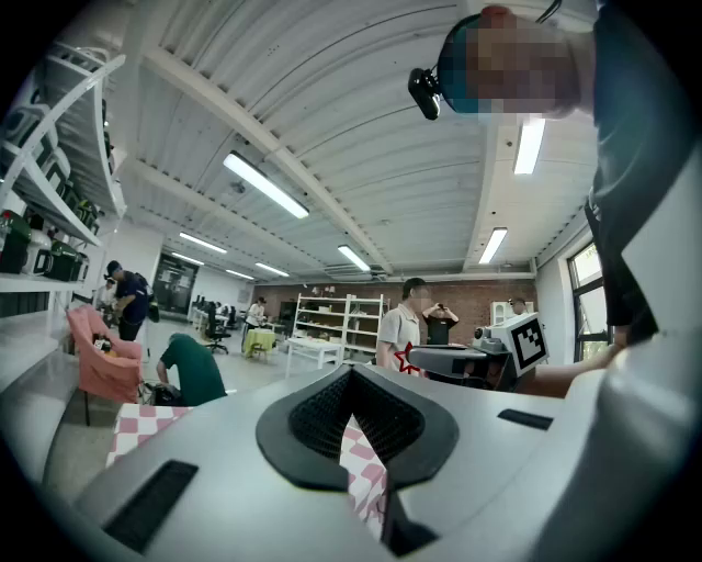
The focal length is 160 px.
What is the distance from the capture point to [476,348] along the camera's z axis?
7.75 inches

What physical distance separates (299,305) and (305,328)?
759 mm

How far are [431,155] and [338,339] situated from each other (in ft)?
14.682

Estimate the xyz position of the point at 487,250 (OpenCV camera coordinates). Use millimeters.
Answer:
(2371, -547, 2354)

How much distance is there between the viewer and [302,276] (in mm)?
5474

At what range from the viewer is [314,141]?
4.653ft

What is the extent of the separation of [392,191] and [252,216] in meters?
2.650

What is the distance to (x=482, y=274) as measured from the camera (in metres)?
3.416

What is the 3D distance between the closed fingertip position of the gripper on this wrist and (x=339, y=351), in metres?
3.239

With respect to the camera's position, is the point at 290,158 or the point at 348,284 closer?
the point at 290,158

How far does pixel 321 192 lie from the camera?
6.682ft

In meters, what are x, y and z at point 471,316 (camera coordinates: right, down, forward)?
(2.949, 0.834, 3.476)

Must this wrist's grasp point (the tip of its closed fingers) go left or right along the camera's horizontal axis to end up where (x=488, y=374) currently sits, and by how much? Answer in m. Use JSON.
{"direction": "right", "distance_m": 0.174}

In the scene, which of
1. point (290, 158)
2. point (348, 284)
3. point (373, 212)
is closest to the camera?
point (290, 158)

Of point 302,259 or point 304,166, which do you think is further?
point 302,259

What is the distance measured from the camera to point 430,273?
13.959ft

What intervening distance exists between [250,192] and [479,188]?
3238 mm

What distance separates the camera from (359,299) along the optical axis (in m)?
4.811

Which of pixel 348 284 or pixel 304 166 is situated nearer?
pixel 304 166

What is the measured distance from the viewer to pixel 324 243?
3.754m

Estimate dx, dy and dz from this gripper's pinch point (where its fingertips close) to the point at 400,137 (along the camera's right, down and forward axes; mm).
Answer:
(488, -1465, 1164)

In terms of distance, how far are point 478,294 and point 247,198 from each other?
5.349 metres

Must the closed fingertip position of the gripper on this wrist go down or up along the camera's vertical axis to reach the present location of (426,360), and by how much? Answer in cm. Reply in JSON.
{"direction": "down", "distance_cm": 5.0}

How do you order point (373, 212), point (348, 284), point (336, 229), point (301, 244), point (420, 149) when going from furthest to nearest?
point (348, 284) > point (301, 244) > point (336, 229) > point (373, 212) > point (420, 149)

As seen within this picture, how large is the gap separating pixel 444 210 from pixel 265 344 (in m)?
4.307

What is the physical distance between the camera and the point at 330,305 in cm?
496.6

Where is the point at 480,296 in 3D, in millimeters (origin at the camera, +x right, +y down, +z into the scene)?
(3235, 357, 3469)
